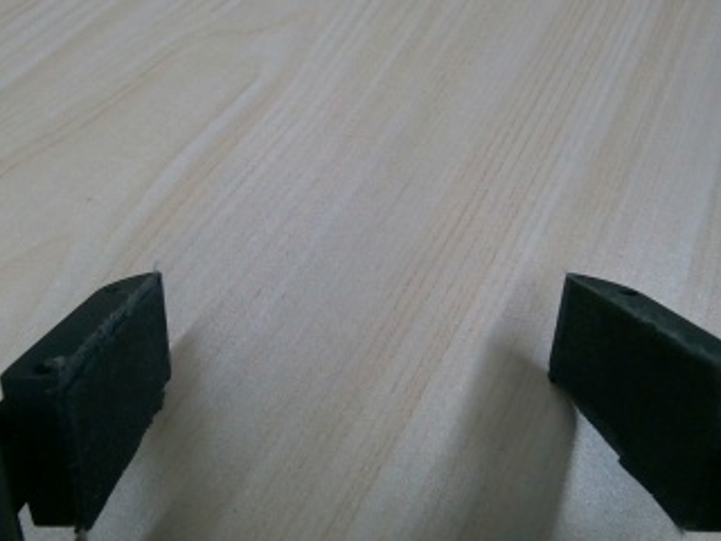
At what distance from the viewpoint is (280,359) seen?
10.3cm

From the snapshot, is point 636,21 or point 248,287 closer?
point 248,287

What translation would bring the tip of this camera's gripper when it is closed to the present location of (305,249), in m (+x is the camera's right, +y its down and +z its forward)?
(-0.013, -0.013, 0.002)

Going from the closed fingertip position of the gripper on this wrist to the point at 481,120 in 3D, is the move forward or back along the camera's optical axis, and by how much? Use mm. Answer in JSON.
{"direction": "forward", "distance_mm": 27}

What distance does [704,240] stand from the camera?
0.417 feet

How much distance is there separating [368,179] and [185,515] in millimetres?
87

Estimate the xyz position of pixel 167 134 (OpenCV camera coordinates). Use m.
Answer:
(-0.053, -0.037, 0.130)

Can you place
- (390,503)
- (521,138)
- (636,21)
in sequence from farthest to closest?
(636,21) → (521,138) → (390,503)

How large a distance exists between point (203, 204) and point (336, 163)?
36 mm

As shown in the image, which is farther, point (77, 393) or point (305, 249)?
point (305, 249)

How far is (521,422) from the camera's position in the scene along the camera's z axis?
0.334 feet

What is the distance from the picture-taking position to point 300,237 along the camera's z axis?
4.64 inches

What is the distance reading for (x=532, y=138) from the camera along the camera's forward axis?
0.455ft

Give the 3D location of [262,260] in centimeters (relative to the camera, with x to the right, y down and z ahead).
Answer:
(-2.3, -0.2, 11.4)

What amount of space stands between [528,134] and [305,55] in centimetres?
7.0

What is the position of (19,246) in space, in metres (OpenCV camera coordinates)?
(-0.082, -0.006, 0.110)

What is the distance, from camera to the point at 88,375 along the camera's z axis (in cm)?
6.1

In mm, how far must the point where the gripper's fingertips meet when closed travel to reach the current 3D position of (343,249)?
14

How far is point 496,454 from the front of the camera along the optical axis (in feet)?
0.323

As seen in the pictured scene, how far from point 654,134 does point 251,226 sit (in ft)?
0.375

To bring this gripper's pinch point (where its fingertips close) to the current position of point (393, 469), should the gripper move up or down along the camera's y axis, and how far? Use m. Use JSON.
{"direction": "down", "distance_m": 0.031}

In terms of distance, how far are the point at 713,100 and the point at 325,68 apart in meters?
0.114

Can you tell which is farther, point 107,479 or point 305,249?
point 305,249

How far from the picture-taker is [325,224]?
0.395 ft

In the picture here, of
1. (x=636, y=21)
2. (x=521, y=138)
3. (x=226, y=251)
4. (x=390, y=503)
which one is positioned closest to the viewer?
(x=390, y=503)

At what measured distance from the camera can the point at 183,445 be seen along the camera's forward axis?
0.307 feet

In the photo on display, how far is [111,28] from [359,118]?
0.285 ft
